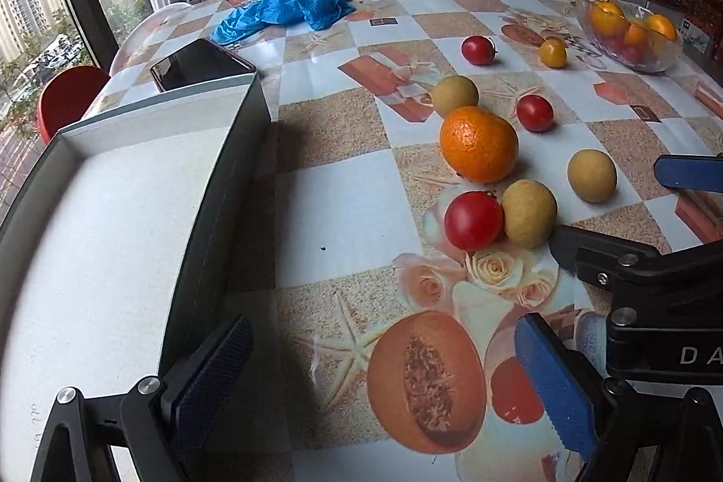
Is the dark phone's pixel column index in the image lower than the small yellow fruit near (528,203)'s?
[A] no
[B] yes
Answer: [B] yes
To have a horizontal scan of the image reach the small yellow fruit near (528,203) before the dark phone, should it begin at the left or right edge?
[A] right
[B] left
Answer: [A] right
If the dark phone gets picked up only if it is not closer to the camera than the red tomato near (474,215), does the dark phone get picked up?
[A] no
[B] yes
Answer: [B] yes
